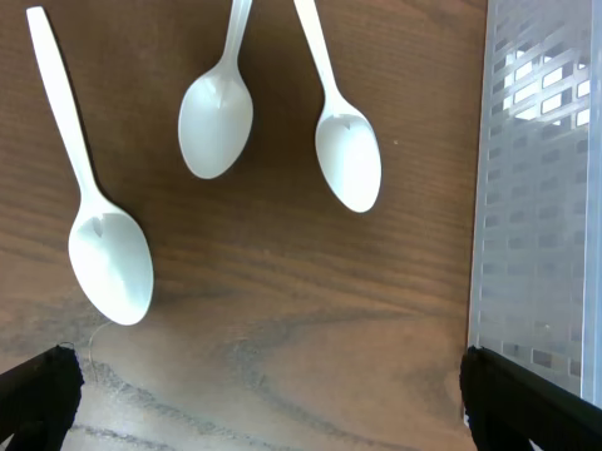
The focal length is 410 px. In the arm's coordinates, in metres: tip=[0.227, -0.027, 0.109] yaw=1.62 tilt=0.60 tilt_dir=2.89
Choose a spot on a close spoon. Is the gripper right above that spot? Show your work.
Close spoon: pixel (108, 248)
Where the gripper would land: (218, 315)
Error right in the image ~ -0.055 m
Error up in the image ~ 0.034 m
Image right, in the arm's axes = (cos(yaw), sin(yaw)) = (cos(1.62), sin(1.62)) = (-0.049, 0.999)
Image up, in the arm's axes = (-sin(yaw), cos(yaw)) = (-0.999, -0.049)
Move = error right * image right + error up * image up = -0.055 * (-0.049, 0.999) + 0.034 * (-0.999, -0.049) = (-0.031, -0.057) m
New position = tip + move = (0.227, -0.027) + (-0.031, -0.057) = (0.196, -0.084) m
Distance to move = sqrt((-0.031)**2 + (-0.057)**2) = 0.065 m
Lined up (within 0.02 m)? 0.065 >= 0.02, so no
